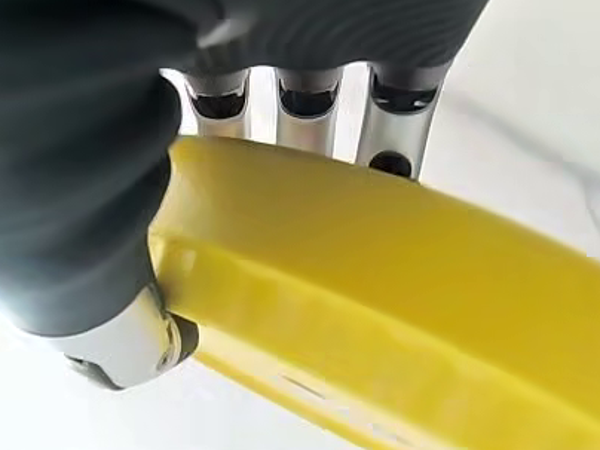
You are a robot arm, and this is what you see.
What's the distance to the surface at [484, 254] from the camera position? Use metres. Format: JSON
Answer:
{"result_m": 0.097}
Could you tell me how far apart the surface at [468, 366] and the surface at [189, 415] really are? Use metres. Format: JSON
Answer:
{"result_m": 0.551}
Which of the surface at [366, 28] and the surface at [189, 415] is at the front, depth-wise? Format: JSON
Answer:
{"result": "surface at [366, 28]"}
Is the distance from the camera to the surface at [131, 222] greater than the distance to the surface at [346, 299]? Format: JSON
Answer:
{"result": false}
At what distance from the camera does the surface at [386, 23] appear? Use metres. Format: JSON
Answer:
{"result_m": 0.085}
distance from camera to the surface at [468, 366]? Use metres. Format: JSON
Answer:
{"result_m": 0.093}
